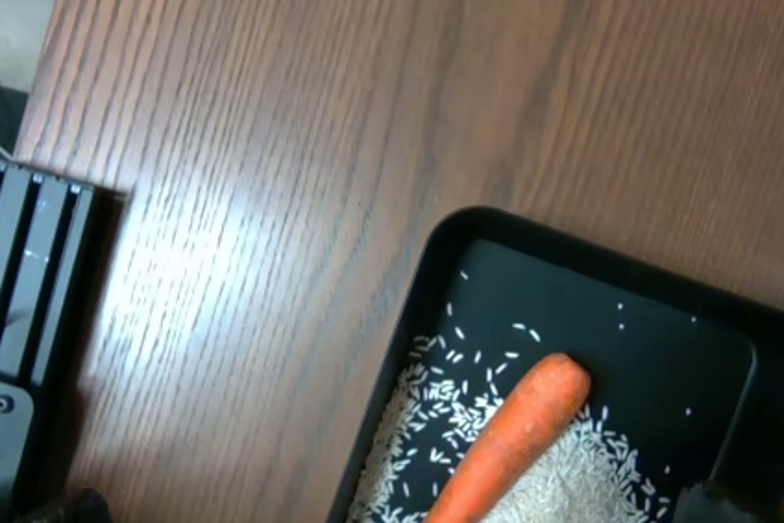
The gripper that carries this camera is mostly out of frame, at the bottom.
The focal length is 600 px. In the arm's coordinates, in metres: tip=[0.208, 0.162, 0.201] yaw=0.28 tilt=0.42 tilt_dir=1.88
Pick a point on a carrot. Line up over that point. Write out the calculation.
Carrot: pixel (531, 418)
Where the gripper would land: (397, 361)
Gap right in the image ~ 0.062 m
Gap up in the image ~ -0.024 m
Image right, in the arm's axes = (cos(yaw), sin(yaw)) = (cos(0.28), sin(0.28)) = (0.961, 0.276)
Image up, in the arm's axes = (-sin(yaw), cos(yaw)) = (-0.276, 0.961)
Move = gap right * image right + gap up * image up = 0.062 * (0.961, 0.276) + (-0.024) * (-0.276, 0.961) = (0.066, -0.006) m
Goal = tip + move = (0.208, 0.162) + (0.066, -0.006) = (0.274, 0.156) m
Distance to move = sqrt(0.066**2 + (-0.006)**2) = 0.066 m
Already lined up (within 0.02 m)? 0.066 >= 0.02, so no
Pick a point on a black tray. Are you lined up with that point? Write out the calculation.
Black tray: pixel (709, 366)
Where the gripper would land: (397, 361)
Gap right in the image ~ 0.155 m
Gap up in the image ~ -0.003 m
Image right, in the arm's axes = (cos(yaw), sin(yaw)) = (cos(0.28), sin(0.28)) = (0.961, 0.276)
Image up, in the arm's axes = (-sin(yaw), cos(yaw)) = (-0.276, 0.961)
Move = gap right * image right + gap up * image up = 0.155 * (0.961, 0.276) + (-0.003) * (-0.276, 0.961) = (0.150, 0.040) m
Goal = tip + move = (0.208, 0.162) + (0.150, 0.040) = (0.358, 0.202) m
Distance to move = sqrt(0.150**2 + 0.040**2) = 0.155 m
Lined up (within 0.02 m)? 0.155 >= 0.02, so no
